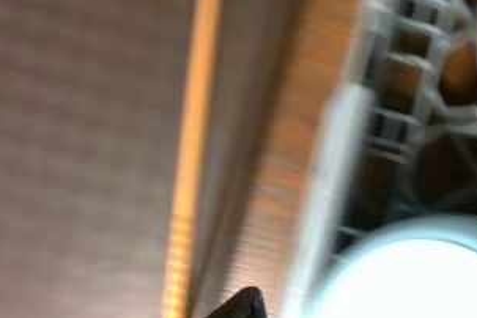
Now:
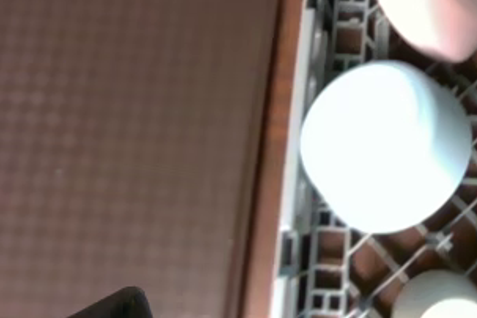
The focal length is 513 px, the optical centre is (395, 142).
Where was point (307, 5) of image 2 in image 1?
[362, 80]
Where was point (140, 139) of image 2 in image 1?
[42, 182]
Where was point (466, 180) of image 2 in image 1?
out of view
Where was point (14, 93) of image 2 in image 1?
out of view
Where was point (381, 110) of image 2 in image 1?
out of view
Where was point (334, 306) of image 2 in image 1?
out of view
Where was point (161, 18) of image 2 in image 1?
out of view
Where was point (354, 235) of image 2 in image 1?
out of view
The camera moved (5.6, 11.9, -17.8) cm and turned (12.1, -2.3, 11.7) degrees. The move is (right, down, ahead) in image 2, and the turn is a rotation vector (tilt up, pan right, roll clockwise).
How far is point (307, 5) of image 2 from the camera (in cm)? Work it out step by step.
Same point in image 1: (362, 80)
Lens distortion: small
With the camera's turn undone = (362, 80) rotated by (-12.1, 2.3, -11.7) degrees = (382, 194)
Disparity in y = 194 - 5 = 189 px
Pixels from centre = 194 - 142 = 52 px
Depth = (focal length * move down - pixels from centre * move ahead) / disparity = (513 * 11.9 - 52 * (-17.8)) / 189 = (6104.7 - (-925.6)) / 189 = 7030.3 / 189 = 37.2 cm
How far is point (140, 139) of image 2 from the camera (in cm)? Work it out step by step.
Same point in image 1: (42, 182)
Lens distortion: small
With the camera's turn undone = (42, 182) rotated by (-12.1, 2.3, -11.7) degrees = (80, 363)
Disparity in y = 363 - 139 = 224 px
Pixels from centre = 363 - 142 = 221 px
Depth = (focal length * move down - pixels from centre * move ahead) / disparity = (513 * 11.9 - 221 * (-17.8)) / 224 = (6104.7 - (-3933.8)) / 224 = 10038.5 / 224 = 44.8 cm
